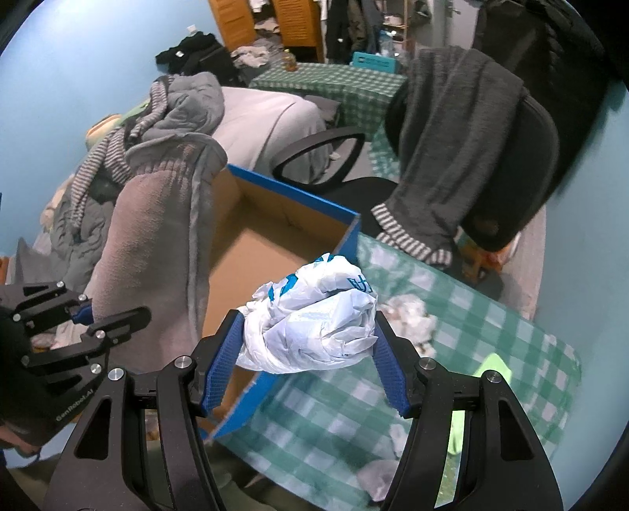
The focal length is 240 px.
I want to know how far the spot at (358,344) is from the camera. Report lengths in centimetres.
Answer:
about 9.5 cm
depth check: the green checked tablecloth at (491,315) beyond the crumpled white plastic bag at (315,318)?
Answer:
yep
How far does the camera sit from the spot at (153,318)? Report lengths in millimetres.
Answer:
about 155 mm
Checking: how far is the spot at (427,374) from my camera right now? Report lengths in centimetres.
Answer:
about 6.4 cm
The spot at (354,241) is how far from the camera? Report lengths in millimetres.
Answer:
about 285 mm
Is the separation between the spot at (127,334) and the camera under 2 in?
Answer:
nope
